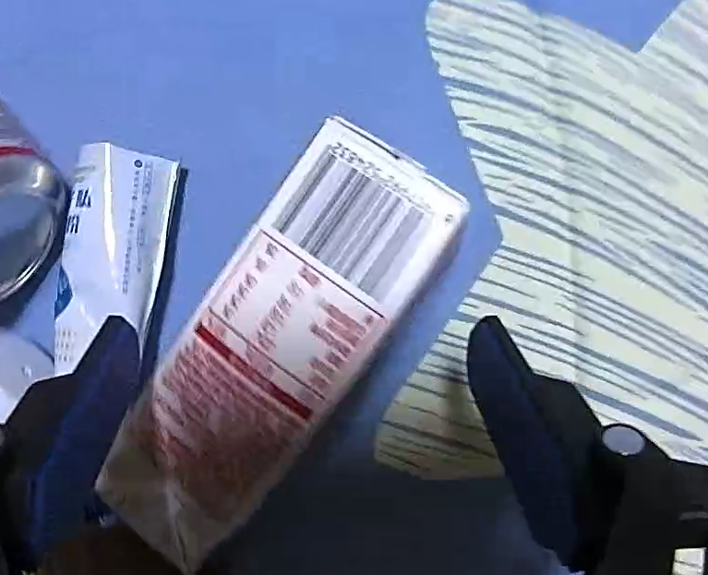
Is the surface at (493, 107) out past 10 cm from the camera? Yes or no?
Yes
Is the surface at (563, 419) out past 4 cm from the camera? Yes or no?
Yes
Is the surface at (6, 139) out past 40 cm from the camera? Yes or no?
No
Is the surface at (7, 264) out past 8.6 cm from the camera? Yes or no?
Yes
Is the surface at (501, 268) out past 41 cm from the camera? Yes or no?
No
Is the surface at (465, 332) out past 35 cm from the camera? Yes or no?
No
